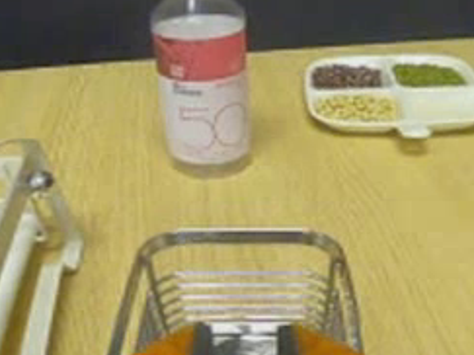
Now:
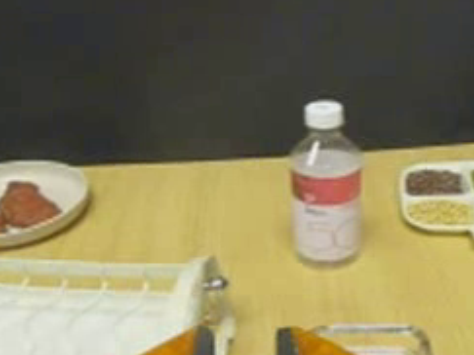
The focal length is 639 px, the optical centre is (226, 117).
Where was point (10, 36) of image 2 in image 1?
out of view
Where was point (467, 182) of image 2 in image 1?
[388, 77]
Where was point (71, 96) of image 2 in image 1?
out of view
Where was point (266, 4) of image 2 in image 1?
out of view
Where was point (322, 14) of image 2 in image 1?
out of view
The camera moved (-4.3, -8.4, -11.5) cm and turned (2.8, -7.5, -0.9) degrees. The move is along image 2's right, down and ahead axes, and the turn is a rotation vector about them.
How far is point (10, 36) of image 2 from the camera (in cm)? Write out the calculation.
Match in image 1: out of view, so can't triangulate
Depth by eye ≈ 78.5 cm
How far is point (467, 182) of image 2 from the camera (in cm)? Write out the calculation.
Match in image 1: (388, 77)
Lens distortion: too large to triangulate
Depth by eye ≈ 63.9 cm
